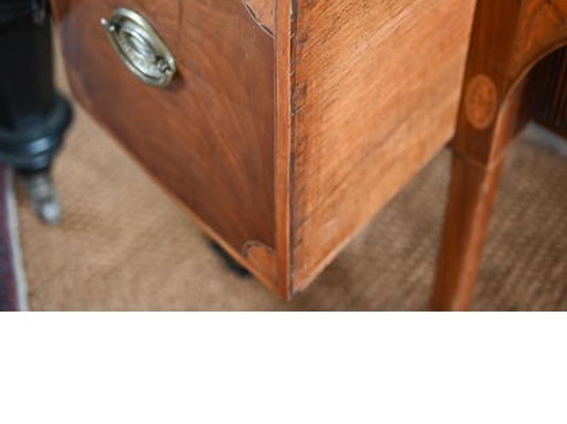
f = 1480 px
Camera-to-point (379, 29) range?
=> 4.2ft
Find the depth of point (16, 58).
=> 5.7ft
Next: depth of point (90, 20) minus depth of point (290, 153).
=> 0.7ft
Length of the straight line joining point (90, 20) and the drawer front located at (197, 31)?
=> 0.8ft
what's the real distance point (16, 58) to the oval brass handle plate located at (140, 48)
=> 1.3ft
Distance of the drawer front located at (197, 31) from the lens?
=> 4.2ft
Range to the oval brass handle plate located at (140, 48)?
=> 4.6ft
